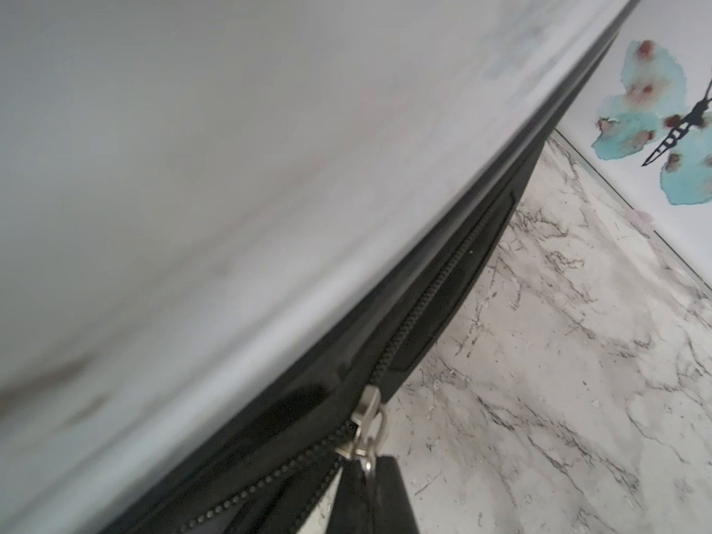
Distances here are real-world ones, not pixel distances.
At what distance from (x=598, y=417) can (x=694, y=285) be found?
0.170m

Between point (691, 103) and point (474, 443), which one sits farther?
point (691, 103)

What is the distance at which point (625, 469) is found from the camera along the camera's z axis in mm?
234

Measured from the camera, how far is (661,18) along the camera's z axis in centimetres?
27.9

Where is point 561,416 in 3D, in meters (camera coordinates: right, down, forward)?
(0.142, 0.097, 0.237)

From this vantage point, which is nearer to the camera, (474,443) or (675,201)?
(474,443)

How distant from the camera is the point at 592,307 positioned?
27.7 centimetres

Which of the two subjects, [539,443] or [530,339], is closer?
[539,443]

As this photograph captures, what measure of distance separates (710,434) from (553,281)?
15.8cm

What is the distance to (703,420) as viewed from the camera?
10.33 inches

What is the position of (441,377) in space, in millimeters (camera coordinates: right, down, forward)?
(56, 68, 229)

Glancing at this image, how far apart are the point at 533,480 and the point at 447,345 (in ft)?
0.309

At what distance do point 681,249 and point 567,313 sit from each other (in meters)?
0.178

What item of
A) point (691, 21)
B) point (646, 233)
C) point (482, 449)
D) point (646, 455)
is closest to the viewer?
point (482, 449)

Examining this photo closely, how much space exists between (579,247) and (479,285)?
0.355 feet

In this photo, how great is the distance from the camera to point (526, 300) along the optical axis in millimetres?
266

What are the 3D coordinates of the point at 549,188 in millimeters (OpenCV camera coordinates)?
(172, -65, 314)

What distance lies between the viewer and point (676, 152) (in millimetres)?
312

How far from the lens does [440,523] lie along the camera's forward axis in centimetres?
19.7

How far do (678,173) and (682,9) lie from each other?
12.2 centimetres

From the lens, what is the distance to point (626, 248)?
0.308 m

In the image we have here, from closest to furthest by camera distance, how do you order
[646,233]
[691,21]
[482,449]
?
1. [482,449]
2. [691,21]
3. [646,233]

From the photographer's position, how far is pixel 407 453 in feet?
0.678
